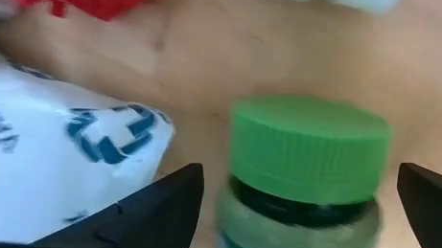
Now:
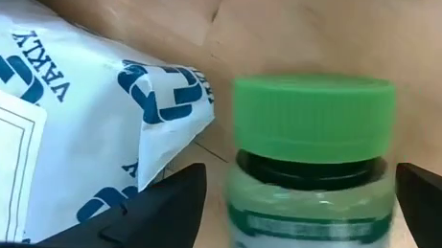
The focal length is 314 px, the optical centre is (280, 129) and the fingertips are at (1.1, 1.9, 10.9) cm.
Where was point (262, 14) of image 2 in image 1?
[208, 43]
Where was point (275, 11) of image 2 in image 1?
[221, 39]
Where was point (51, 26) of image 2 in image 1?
out of view
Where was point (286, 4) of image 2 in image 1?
[232, 32]
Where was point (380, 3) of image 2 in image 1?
[320, 29]
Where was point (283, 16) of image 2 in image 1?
[229, 44]
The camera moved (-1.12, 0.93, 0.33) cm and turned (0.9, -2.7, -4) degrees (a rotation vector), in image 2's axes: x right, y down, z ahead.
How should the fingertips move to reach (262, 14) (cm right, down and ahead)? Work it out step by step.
Match in image 1: (208, 43)
Lens distortion: small
With the camera's turn undone = (208, 43) rotated by (-0.9, 2.7, 4) degrees = (230, 45)
Shift in x = 230 - 262 = -32 px
Pixels from centre = 230 - 280 = -50 px
Depth = (focal length · move right - pixels from centre · move ahead) / shift = (314 · (-1.12) - (-50) · 0.33) / (-32) = (-351.68 - (-16.5)) / (-32) = -335.18 / (-32) = 10.5 cm
Right of the camera = (x - centre x) · depth / focal length = (262 - 280) · 10.5 / 314 = -0.6 cm
Down from the camera = (y - centre y) · depth / focal length = (14 - 129) · 10.5 / 314 = -3.8 cm
Offset = (right, down, depth) - fingertips = (-0.6, -3.8, 10.5) - (1.1, 1.9, 10.9) = (-1.7, -5.7, -0.4) cm
Is that point where the fingertips would close? no
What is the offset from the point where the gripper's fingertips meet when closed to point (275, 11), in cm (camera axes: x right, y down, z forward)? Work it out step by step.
Match in image 1: (221, 39)
Lens distortion: small
With the camera's turn undone = (221, 39) rotated by (-0.9, 2.7, 4) degrees = (243, 42)
Shift in x = 243 - 275 = -32 px
Pixels from centre = 243 - 280 = -37 px
Depth = (focal length · move right - pixels from centre · move ahead) / shift = (314 · (-1.12) - (-37) · 0.33) / (-32) = (-351.68 - (-12.21)) / (-32) = -339.47 / (-32) = 10.6 cm
Right of the camera = (x - centre x) · depth / focal length = (275 - 280) · 10.6 / 314 = -0.2 cm
Down from the camera = (y - centre y) · depth / focal length = (11 - 129) · 10.6 / 314 = -4.0 cm
Offset = (right, down, depth) - fingertips = (-0.2, -4.0, 10.6) - (1.1, 1.9, 10.9) = (-1.3, -5.9, -0.3) cm
Is that point where the fingertips would close? no
